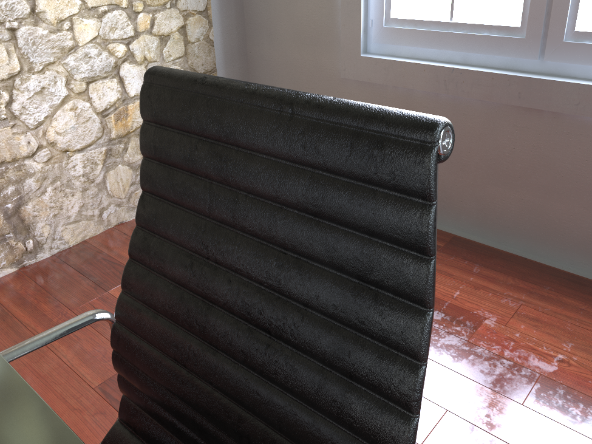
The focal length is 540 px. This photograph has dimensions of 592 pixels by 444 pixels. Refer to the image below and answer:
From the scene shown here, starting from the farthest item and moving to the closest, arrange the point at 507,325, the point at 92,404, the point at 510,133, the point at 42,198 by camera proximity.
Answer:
the point at 42,198, the point at 510,133, the point at 507,325, the point at 92,404

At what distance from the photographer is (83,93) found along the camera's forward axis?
7.07ft

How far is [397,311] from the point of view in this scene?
1.70 ft

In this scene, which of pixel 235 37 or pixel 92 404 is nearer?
pixel 92 404

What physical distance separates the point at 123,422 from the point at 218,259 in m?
0.41

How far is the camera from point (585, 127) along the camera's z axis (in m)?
1.84

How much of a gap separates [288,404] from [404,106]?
1871 millimetres

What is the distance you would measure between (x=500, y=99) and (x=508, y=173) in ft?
0.96

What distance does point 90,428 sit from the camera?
4.84 ft

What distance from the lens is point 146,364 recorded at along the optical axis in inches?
30.2

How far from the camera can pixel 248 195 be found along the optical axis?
0.62 metres

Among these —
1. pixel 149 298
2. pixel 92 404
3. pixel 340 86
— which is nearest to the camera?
pixel 149 298

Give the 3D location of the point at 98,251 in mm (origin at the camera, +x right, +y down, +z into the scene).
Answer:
(-833, 122, 2282)

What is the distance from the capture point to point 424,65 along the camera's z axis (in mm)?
2134

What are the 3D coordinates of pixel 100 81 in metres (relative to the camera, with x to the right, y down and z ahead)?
(-0.81, -0.58, 2.19)

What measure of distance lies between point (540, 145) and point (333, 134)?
1704mm

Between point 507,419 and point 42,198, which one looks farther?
point 42,198

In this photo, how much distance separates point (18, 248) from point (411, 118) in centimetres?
208

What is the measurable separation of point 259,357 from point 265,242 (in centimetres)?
13

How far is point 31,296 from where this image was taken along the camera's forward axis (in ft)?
6.61

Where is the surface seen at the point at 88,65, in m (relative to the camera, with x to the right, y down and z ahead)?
(-0.84, -0.63, 2.14)

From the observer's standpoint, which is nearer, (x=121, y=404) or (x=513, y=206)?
(x=121, y=404)

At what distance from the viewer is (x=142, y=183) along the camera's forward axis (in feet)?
2.44
